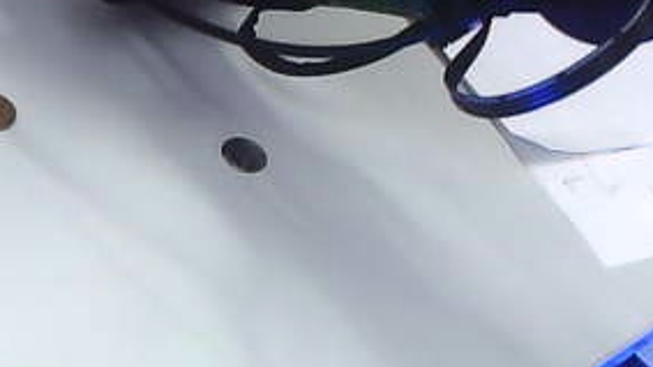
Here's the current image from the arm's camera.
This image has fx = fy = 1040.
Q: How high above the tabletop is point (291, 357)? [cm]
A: 0.0cm
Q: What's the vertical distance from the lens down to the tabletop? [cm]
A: 27.0cm
